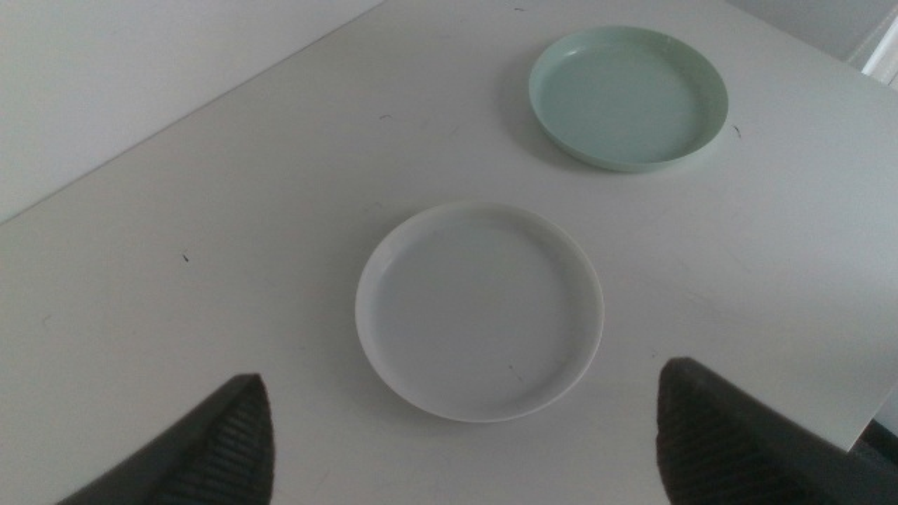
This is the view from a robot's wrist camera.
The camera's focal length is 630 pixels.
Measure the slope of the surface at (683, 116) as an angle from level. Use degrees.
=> 3 degrees.
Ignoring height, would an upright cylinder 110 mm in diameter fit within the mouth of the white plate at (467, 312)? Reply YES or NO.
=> YES.
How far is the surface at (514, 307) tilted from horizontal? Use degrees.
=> 2 degrees.
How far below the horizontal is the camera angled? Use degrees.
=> 53 degrees.
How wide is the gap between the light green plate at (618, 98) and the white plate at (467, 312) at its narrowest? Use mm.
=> 89 mm.
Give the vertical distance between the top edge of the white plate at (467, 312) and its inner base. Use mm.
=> 16 mm.
